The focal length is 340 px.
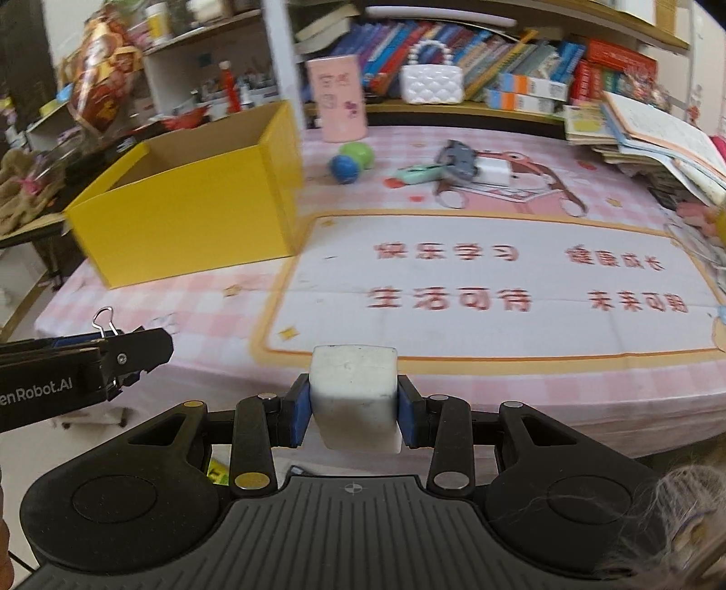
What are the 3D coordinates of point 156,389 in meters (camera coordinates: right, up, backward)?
(-0.176, -0.078, -0.261)

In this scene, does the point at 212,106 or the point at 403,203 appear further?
the point at 212,106

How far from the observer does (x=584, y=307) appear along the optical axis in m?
0.242

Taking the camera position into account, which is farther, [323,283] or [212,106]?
[212,106]

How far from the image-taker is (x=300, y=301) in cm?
28.4

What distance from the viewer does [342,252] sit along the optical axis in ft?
1.067

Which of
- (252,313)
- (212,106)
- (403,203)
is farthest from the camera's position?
(212,106)

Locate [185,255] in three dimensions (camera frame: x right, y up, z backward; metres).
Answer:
(-0.169, 0.048, -0.314)

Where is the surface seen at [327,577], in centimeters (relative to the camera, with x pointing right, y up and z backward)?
(-0.3, -3.8, -3.6)

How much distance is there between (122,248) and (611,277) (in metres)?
0.500

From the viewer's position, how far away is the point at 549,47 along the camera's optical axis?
481mm

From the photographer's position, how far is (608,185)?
39.7cm

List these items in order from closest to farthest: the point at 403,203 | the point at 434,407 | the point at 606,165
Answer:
the point at 434,407
the point at 403,203
the point at 606,165

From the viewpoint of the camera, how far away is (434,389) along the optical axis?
21.3cm

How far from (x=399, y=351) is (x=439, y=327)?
36mm

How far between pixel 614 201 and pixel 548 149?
19.4 centimetres

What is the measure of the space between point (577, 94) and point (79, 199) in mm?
912

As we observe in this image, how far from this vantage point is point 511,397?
19.9cm

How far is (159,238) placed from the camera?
0.295 m

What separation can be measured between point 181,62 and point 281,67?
455 millimetres

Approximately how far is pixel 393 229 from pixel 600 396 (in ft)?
0.823

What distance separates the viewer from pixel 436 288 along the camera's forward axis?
0.277 meters

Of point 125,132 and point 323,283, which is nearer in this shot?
point 323,283
